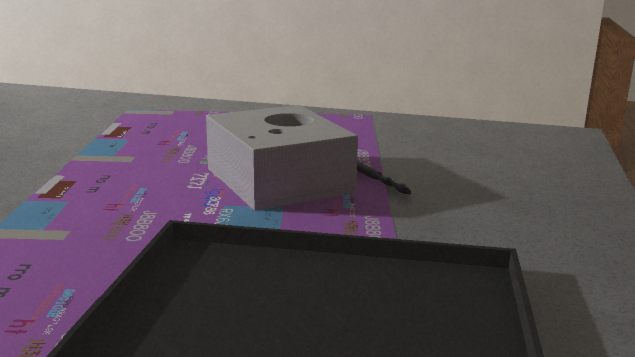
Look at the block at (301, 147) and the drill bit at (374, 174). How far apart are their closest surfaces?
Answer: 1.2 inches
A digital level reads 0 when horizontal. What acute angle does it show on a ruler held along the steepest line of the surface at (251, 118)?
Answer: 0 degrees
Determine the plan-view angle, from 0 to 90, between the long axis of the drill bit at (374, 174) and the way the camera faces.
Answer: 31 degrees
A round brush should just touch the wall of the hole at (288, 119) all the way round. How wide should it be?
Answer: 1.9 inches
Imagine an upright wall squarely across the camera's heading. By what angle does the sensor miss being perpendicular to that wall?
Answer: 70 degrees
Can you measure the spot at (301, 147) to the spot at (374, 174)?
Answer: 4.1 inches
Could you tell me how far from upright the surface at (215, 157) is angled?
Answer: 0 degrees
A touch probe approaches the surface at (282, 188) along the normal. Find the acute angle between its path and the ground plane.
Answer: 0 degrees
